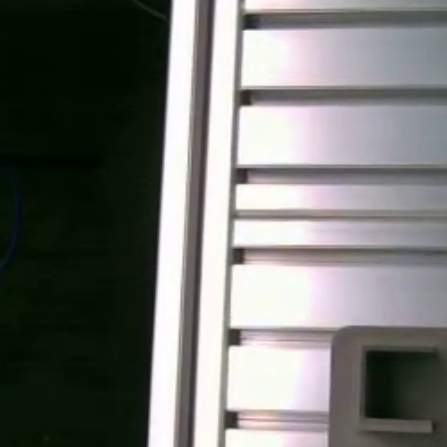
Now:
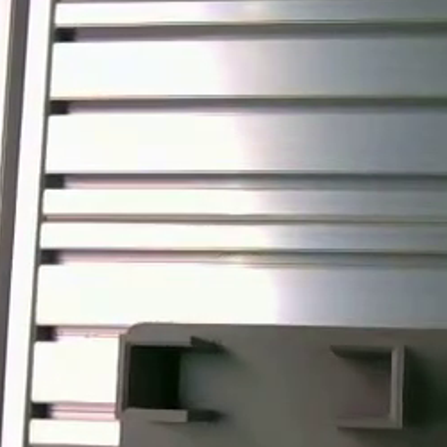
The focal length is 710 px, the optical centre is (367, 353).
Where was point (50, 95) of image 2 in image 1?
[241, 85]
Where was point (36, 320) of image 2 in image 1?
[230, 324]
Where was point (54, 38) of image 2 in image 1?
[243, 25]
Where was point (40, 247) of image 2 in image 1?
[232, 246]
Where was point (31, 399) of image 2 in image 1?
[226, 407]
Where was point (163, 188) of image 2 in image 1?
[365, 184]
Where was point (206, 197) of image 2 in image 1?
[412, 193]
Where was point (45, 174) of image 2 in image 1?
[236, 168]
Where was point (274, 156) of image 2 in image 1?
out of view
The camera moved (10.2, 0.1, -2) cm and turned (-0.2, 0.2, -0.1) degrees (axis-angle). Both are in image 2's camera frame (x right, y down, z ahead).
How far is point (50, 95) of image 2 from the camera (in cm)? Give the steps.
Match in image 1: (241, 85)
Lens distortion: small
Without the rotation = (241, 85) rotated by (0.2, -0.2, 0.1) degrees = (239, 82)
Disparity in x = 239 - 50 = 189 px
Pixels from centre = 239 - 367 = -128 px
Depth = (focal length × move right - pixels from centre × move ahead) / disparity = (710 × 10.2 - (-128) × (-2)) / 189 = (7242 - 256) / 189 = 6986 / 189 = 37.0 cm
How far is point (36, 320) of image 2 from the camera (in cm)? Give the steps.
Match in image 1: (230, 324)
Lens distortion: small
Without the rotation = (230, 324) rotated by (0.2, -0.2, 0.1) degrees = (227, 321)
Disparity in x = 227 - 36 = 191 px
Pixels from centre = 227 - 367 = -140 px
Depth = (focal length × move right - pixels from centre × move ahead) / disparity = (710 × 10.2 - (-140) × (-2)) / 191 = (7242 - 280) / 191 = 6962 / 191 = 36.5 cm
